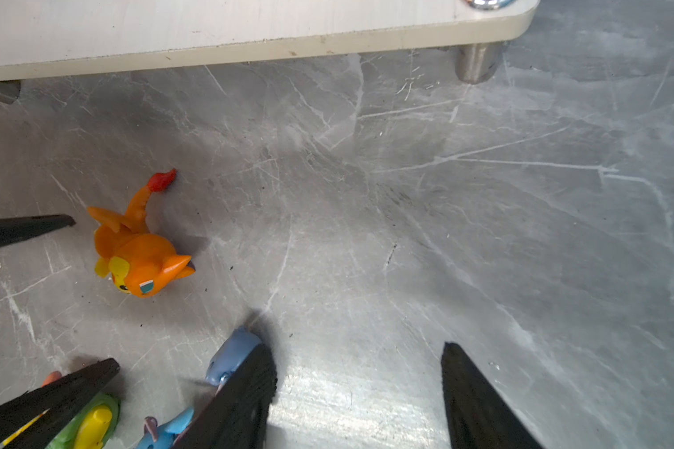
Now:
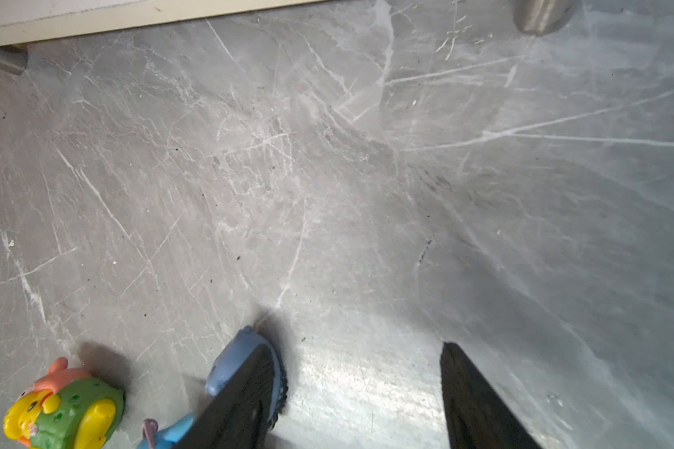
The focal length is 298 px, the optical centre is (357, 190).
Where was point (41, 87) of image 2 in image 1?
[34, 116]
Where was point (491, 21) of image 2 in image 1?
[438, 71]
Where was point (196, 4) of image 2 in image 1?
[202, 55]
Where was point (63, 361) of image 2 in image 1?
[57, 374]
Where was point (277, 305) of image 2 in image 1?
[267, 307]
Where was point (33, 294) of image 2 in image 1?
[21, 314]
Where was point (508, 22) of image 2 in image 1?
[451, 72]
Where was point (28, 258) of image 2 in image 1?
[17, 279]
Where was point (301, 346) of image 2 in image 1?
[289, 341]
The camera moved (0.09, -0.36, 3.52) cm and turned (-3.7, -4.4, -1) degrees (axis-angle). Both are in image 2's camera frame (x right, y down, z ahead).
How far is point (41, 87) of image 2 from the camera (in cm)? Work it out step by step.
Match in image 1: (34, 116)
Lens distortion: small
Corrected for the turn = (34, 116) rotated by (3.7, 4.4, 1) degrees = (76, 96)
Disparity in x = 76 - 41 = 35 px
Pixels from centre = 76 - 357 = -281 px
Depth = (focal length · move right - pixels from centre · move ahead) / disparity = (298 · 0.09 - (-281) · 3.52) / 35 = (26.82 - (-989.12)) / 35 = 1015.94 / 35 = 29.0 cm
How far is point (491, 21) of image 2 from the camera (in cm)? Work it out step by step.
Match in image 1: (438, 71)
Lens distortion: small, but non-square pixels can throw off triangulation
Estimated depth ≈ 15.9 cm
